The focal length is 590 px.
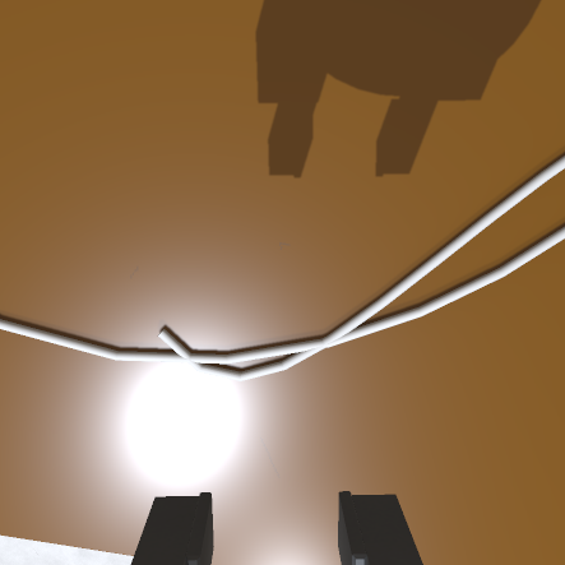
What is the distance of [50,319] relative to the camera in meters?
0.212

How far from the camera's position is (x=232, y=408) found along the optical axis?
0.222 m

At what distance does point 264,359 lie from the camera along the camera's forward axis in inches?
8.53

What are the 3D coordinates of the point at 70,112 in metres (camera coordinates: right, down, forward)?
(-0.069, -0.055, 0.194)

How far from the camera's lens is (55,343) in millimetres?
211

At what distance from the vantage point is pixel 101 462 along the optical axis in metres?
0.227

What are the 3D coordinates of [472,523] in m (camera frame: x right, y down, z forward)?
(0.076, 0.097, 0.235)

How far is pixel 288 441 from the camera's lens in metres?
0.225

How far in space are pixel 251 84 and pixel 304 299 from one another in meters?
0.074

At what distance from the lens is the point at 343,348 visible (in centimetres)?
21.6

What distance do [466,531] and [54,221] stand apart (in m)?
0.198

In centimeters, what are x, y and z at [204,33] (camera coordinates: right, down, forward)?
(-2.5, -7.8, 18.9)

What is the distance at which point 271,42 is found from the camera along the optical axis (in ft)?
0.624

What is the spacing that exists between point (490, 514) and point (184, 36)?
0.688 feet

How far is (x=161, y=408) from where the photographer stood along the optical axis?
0.221 meters
